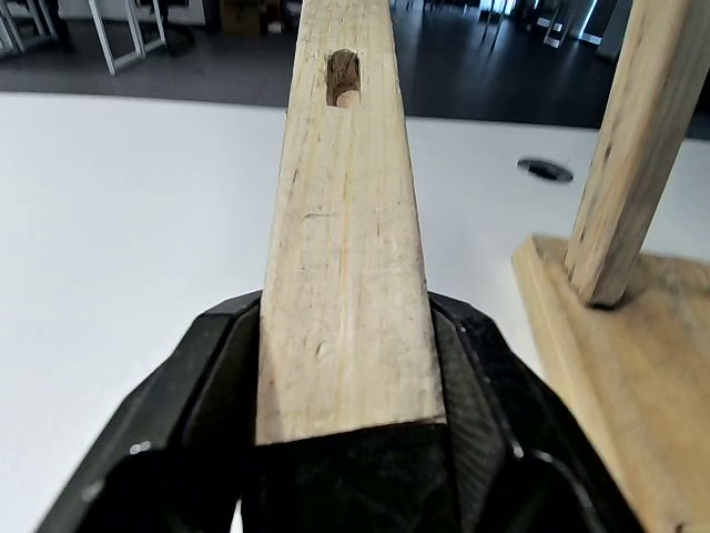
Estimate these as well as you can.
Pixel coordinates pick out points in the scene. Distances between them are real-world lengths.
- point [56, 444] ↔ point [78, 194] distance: 0.212 m.
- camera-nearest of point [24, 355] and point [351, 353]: Point [351, 353].
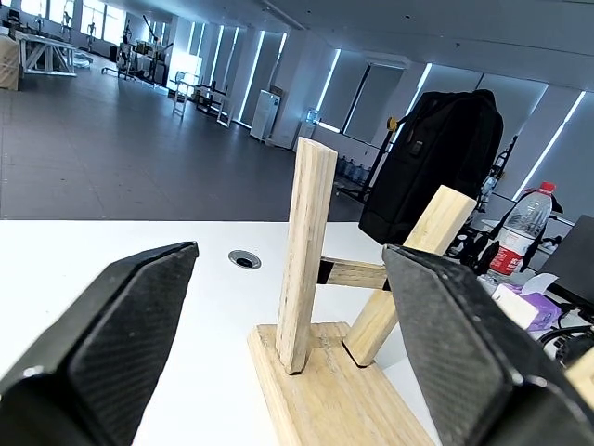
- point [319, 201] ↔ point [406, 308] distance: 0.121 m.
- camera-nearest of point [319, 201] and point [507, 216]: Point [319, 201].
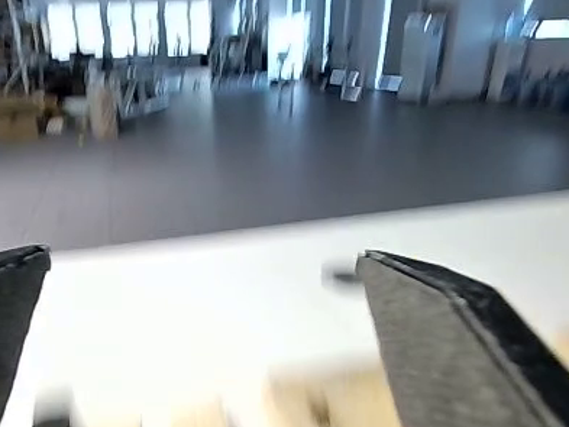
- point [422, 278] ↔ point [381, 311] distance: 0.016 m.
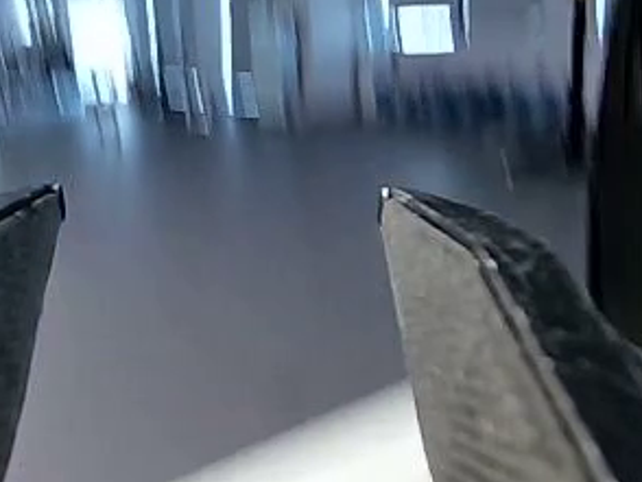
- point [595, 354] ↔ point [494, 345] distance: 0.009 m.
